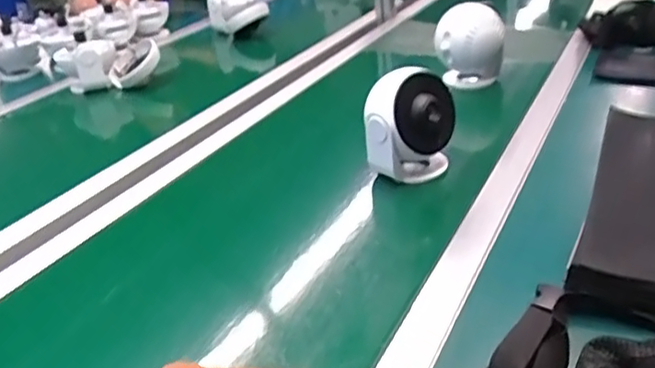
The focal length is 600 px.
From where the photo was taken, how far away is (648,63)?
1035 millimetres

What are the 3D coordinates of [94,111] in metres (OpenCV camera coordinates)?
(-0.476, -0.148, 1.229)

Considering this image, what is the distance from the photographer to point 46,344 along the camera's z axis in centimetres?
126.3

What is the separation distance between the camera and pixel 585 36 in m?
1.193

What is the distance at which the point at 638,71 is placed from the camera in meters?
1.046

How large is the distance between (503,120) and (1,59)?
1069 mm

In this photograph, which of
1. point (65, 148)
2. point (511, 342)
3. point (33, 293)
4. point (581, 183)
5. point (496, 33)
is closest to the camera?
point (511, 342)

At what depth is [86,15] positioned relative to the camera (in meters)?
1.387

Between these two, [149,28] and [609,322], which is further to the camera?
[149,28]

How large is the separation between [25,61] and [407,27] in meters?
0.836

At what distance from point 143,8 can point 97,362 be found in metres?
0.834

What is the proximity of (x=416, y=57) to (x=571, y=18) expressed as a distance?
899mm

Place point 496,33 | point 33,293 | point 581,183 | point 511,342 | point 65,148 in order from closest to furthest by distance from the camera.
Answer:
1. point 511,342
2. point 581,183
3. point 496,33
4. point 33,293
5. point 65,148

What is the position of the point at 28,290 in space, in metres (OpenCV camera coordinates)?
(-0.596, 0.211, 1.196)

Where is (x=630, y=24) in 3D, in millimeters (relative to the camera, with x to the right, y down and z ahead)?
(709, -373, 1407)

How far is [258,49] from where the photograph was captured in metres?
1.452

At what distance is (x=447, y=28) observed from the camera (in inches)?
41.12

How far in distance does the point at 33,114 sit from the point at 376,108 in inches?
38.05

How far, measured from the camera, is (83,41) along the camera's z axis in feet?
3.873

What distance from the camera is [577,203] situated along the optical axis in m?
0.963

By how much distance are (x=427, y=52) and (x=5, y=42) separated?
0.904 m

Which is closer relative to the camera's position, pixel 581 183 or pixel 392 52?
pixel 581 183

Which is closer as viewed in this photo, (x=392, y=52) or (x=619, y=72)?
(x=619, y=72)
